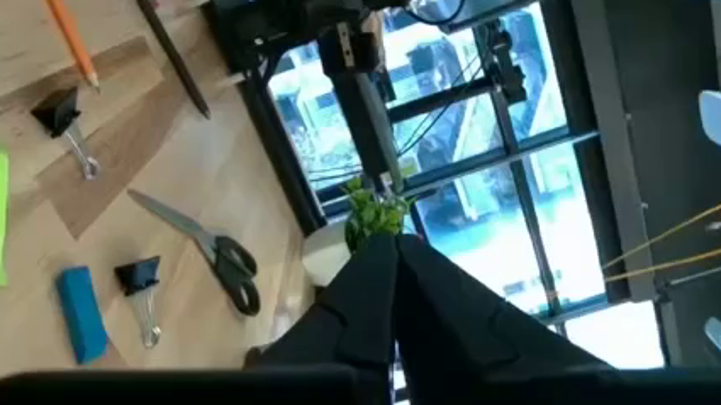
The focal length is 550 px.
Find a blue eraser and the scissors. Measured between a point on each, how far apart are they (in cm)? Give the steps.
Blue eraser: at (89, 336), depth ≈ 28.6 cm
Scissors: at (228, 256), depth ≈ 50.5 cm
Offset in the image plane ≈ 2.7 cm
Depth offset = 50.5 − 28.6 = 21.9 cm
Distance = √(offset in the image plane² + depth offset²) = √(2.7² + 21.9²) = 22.1 cm
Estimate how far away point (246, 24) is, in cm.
71.8
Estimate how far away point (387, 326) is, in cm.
6.7
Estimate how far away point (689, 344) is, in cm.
335.2
